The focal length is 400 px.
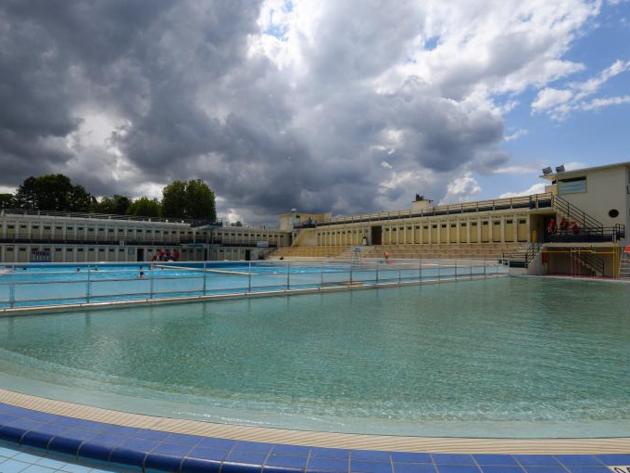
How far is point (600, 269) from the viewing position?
27.9 m

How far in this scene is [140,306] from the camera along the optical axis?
9.94m

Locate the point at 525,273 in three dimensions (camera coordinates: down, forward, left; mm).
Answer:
(2516, 27500, -14423)

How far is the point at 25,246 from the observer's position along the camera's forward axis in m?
42.7

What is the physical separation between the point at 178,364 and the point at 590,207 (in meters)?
33.7

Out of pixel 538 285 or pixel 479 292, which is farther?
pixel 538 285

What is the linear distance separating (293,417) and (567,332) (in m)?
6.49

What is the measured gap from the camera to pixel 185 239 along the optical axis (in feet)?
173

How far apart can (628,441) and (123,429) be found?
12.2 ft

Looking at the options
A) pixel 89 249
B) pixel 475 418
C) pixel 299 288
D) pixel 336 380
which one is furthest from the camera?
pixel 89 249

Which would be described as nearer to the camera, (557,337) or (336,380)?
(336,380)

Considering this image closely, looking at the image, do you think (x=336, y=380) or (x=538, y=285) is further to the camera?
(x=538, y=285)

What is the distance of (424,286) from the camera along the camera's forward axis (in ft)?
59.3

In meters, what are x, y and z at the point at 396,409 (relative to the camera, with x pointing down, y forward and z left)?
(1.60, 3.70, -0.76)

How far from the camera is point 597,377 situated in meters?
4.74

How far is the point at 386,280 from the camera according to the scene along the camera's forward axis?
670 inches

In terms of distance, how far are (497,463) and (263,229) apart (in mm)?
60425

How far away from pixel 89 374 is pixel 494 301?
1134 cm

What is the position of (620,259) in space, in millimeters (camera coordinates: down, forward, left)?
(1507, 26543, -20134)

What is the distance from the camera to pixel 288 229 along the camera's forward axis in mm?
64595

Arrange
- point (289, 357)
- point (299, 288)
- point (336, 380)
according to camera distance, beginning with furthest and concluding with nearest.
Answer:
point (299, 288), point (289, 357), point (336, 380)

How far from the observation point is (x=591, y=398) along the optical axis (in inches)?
160

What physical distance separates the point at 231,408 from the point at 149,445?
3.20ft
